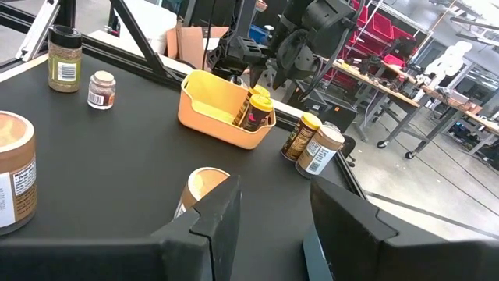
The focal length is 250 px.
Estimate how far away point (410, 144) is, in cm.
427.5
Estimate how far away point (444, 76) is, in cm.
313.9
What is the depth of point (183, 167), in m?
0.428
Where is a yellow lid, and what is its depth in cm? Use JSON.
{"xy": [310, 120], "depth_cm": 55.2}
